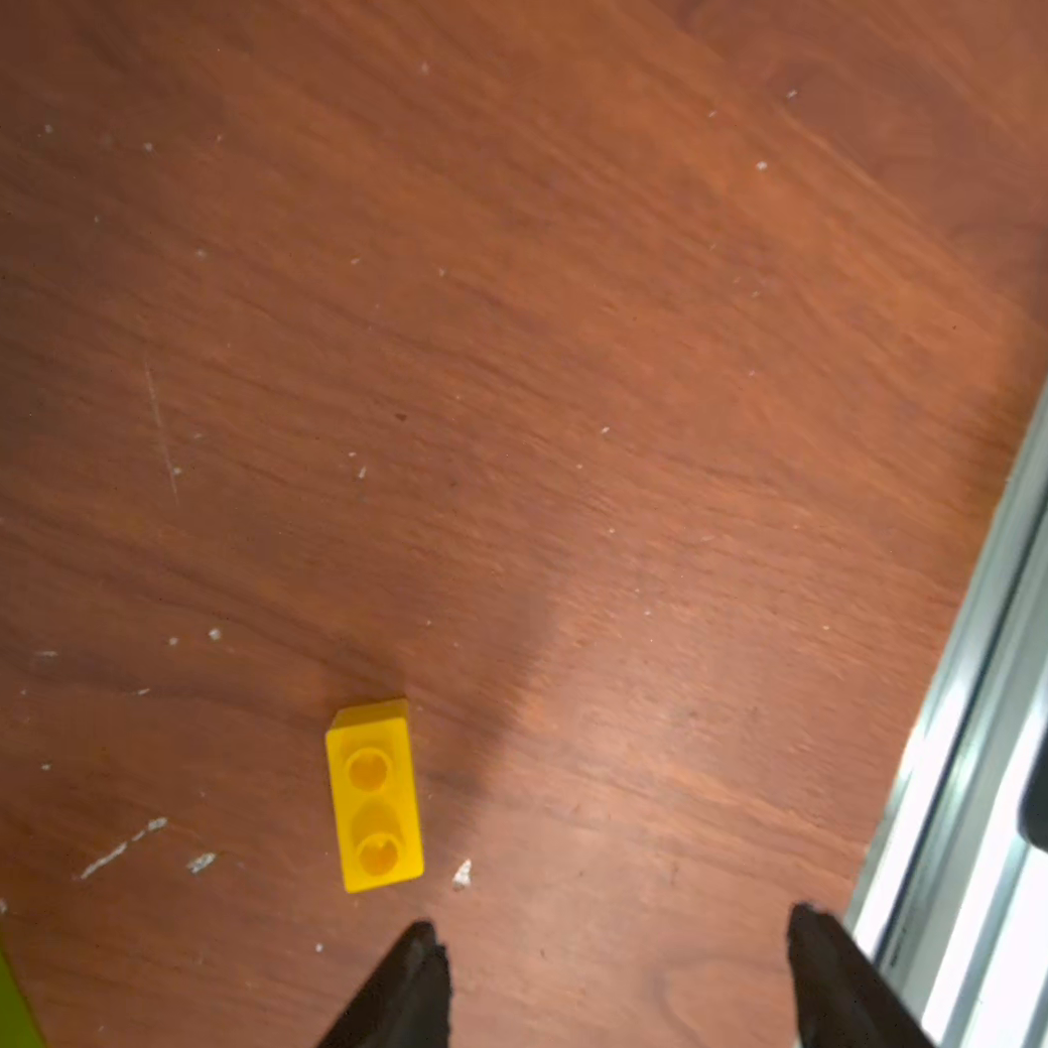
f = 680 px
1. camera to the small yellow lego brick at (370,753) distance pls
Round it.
14 cm.
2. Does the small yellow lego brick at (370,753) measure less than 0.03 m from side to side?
Yes.
